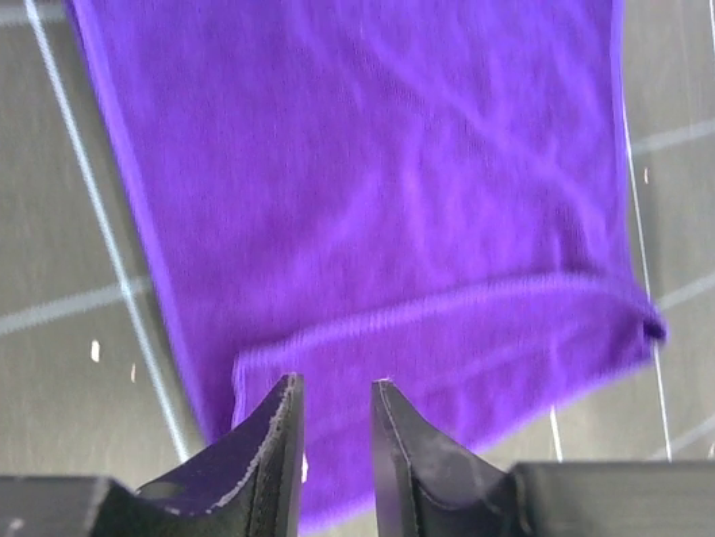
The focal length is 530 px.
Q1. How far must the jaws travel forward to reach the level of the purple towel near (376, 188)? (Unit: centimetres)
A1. The gripper's remaining advance to be level with the purple towel near (376, 188) is 13.9 centimetres.

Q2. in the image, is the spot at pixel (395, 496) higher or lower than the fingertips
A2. In the image, the spot at pixel (395, 496) appears lower than the fingertips.

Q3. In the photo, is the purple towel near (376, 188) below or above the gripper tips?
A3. In the photo, the purple towel near (376, 188) is above the gripper tips.

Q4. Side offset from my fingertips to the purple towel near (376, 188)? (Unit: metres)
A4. Seen from the wrist camera, the purple towel near (376, 188) is offset from the fingertips by 0.018 metres to the right.

